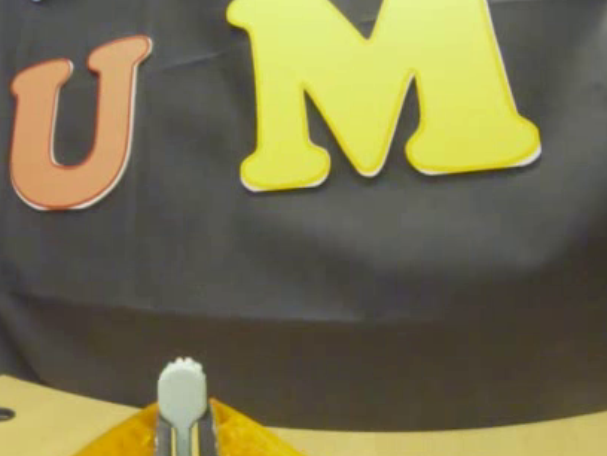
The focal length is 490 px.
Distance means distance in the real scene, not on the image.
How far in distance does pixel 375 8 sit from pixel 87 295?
1.950 feet

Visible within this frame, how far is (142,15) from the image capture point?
65.6cm

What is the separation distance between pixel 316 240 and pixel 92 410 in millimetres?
420

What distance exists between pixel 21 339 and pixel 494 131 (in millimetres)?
780

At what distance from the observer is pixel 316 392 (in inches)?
21.75

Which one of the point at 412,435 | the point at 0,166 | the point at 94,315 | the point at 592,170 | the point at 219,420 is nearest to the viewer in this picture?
the point at 219,420

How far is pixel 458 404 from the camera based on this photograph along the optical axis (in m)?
0.506

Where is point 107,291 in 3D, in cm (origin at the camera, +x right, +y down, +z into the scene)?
(-26.8, 10.5, 62.3)

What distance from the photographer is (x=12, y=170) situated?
2.366 ft

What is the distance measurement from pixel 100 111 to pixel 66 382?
1.623 feet

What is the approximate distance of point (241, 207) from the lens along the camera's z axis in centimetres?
57.6

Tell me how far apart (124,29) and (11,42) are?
13.01 inches

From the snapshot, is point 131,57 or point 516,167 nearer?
point 516,167

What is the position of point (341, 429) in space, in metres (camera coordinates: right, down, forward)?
(0.060, 0.284, 0.551)

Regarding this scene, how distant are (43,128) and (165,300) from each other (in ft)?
1.341

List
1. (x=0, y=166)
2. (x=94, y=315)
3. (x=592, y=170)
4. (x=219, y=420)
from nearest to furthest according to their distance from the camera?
1. (x=219, y=420)
2. (x=592, y=170)
3. (x=94, y=315)
4. (x=0, y=166)

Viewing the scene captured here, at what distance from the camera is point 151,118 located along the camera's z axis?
0.630 metres

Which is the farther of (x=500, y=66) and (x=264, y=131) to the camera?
(x=264, y=131)

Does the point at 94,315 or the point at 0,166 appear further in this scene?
the point at 0,166

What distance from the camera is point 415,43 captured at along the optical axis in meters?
0.518

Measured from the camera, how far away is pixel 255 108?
58.1 cm

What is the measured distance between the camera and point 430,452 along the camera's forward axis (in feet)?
1.605

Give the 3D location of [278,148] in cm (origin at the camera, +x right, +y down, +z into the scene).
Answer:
(-2.8, -10.7, 56.6)
